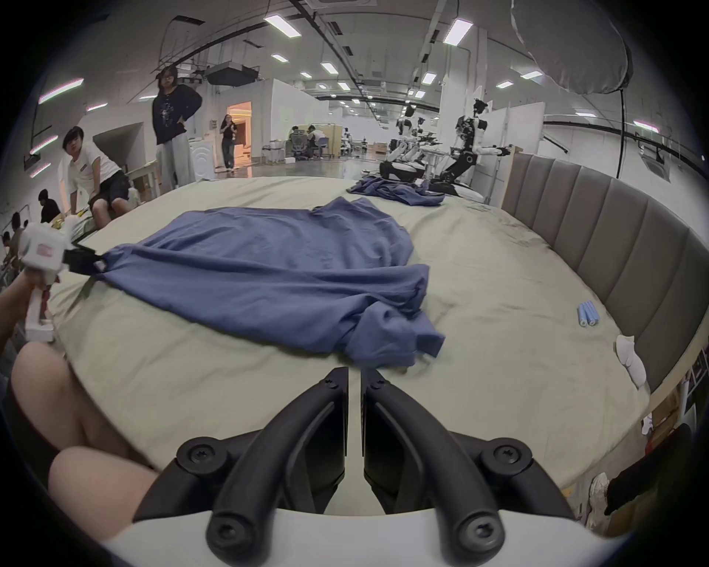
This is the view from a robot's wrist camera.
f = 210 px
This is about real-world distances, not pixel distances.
distance between point [354, 409] and point [400, 304]:
0.120 metres
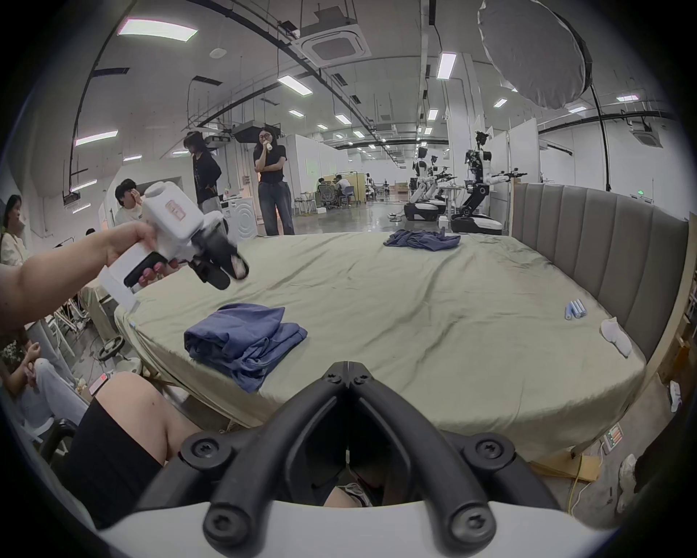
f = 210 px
distance between point [492, 146] and point [461, 210]:
2.078 metres
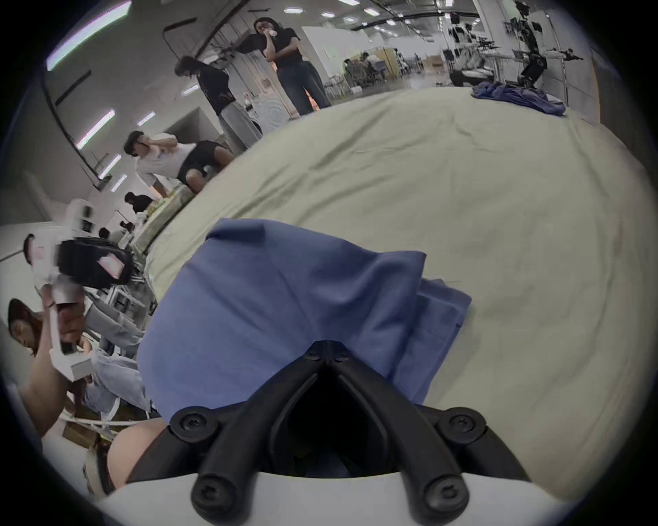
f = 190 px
distance between point [453, 335] and point [236, 349]:
0.132 metres
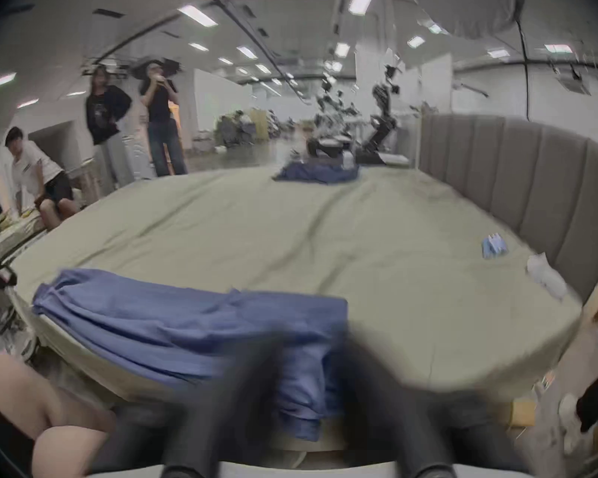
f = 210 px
distance between point [385, 185] and point [401, 361]:
0.738 metres
